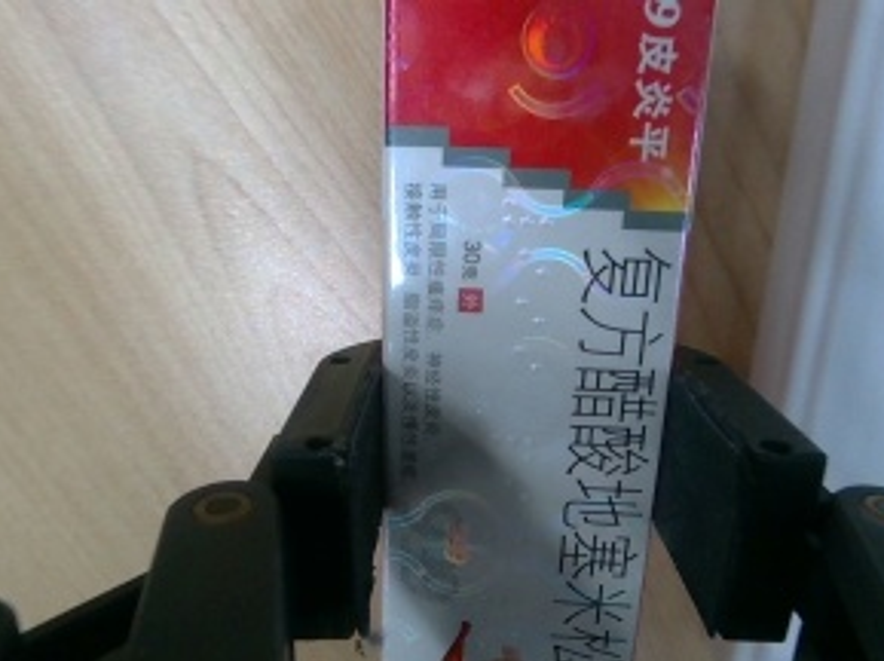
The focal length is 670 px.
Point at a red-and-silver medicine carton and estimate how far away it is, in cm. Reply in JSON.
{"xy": [546, 93], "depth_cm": 7.7}
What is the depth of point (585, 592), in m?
0.092
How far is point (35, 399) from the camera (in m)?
0.148
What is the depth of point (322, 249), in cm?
13.8
